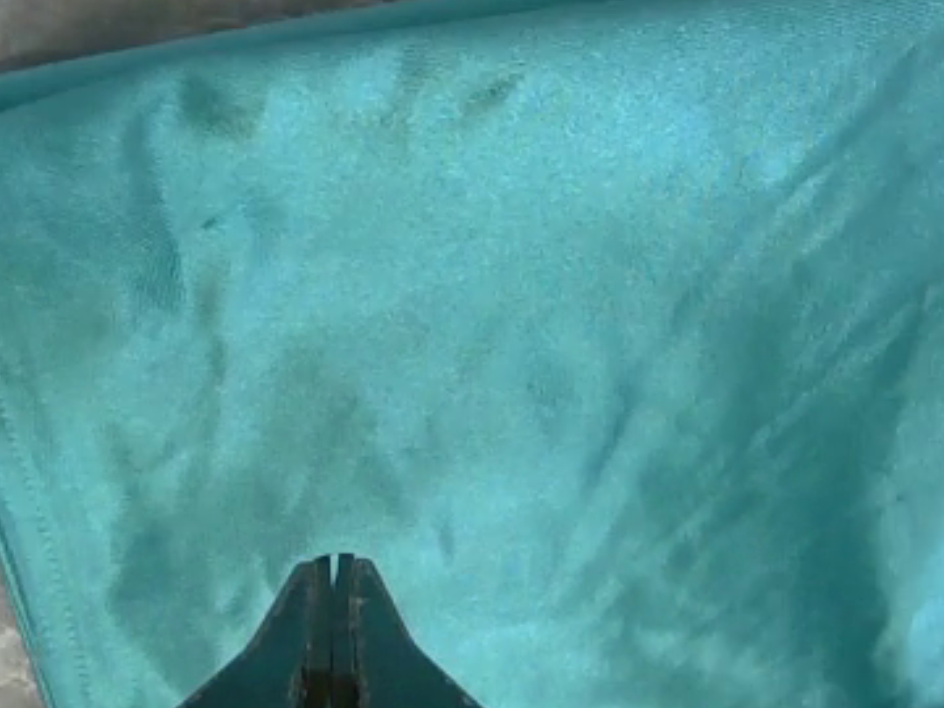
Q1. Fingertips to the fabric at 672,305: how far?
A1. About 9.9 centimetres straight-line.

